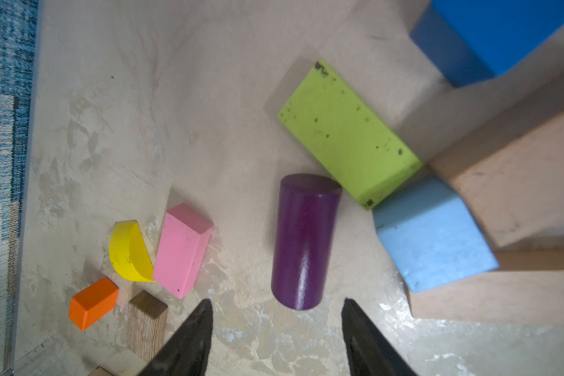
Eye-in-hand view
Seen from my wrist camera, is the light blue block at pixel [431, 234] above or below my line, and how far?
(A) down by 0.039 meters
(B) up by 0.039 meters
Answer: B
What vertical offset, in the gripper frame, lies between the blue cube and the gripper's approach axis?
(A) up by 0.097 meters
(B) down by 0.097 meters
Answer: A
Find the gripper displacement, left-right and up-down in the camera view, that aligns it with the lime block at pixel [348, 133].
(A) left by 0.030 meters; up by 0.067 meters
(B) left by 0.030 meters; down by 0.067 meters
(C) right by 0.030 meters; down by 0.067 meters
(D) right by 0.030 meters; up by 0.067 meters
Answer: D
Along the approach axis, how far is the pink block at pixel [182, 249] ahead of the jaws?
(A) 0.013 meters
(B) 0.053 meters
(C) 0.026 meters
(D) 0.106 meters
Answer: B
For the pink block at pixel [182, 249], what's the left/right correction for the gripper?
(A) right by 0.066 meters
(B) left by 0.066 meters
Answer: B
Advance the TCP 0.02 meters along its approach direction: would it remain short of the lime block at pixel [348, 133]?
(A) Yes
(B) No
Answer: A
